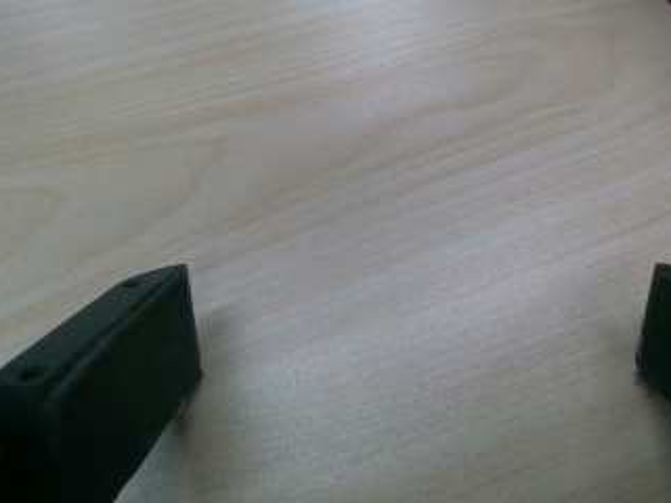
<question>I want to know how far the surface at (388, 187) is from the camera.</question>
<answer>about 12.1cm</answer>
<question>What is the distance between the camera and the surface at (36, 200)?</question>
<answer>about 12.6cm</answer>
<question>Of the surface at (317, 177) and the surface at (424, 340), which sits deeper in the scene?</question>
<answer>the surface at (317, 177)</answer>
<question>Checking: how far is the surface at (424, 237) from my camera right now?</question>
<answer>about 11.4cm</answer>
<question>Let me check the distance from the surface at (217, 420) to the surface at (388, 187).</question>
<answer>about 7.0cm</answer>
